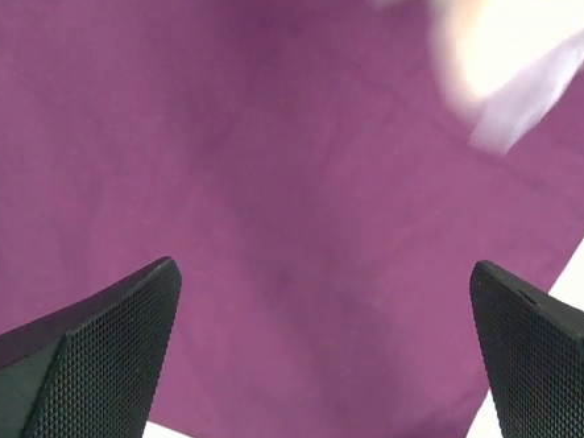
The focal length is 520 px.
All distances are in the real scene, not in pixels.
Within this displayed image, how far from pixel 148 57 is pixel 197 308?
7.14 inches

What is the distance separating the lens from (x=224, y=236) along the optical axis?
15.01 inches

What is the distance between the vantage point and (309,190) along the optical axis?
38.1 cm

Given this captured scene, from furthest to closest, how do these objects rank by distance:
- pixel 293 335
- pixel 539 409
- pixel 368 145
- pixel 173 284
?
pixel 293 335 → pixel 368 145 → pixel 173 284 → pixel 539 409

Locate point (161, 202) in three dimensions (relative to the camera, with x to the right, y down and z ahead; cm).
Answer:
(-9.2, -1.2, 37.0)

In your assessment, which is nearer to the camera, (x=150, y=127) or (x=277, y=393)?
(x=150, y=127)

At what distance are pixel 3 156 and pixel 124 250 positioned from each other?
0.099 metres

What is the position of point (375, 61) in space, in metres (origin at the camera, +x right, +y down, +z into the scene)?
(0.060, -0.115, 0.367)

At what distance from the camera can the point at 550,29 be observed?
173 mm

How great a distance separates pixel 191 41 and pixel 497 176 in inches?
9.89

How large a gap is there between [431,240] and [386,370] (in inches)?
4.45

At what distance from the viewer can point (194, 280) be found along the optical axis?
1.265ft

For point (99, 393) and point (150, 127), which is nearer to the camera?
point (99, 393)

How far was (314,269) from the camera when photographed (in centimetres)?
39.5

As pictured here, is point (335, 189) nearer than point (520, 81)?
No

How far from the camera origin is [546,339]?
96 millimetres

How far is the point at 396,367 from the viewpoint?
42.1 centimetres

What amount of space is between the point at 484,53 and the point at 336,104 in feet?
0.665

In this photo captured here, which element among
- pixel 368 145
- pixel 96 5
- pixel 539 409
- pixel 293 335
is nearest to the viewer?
pixel 539 409

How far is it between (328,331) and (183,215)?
14.4cm

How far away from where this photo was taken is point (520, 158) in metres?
0.396

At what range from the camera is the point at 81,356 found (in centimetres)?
9.4

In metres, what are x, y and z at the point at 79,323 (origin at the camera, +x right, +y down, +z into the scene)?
(-0.039, 0.019, 0.098)
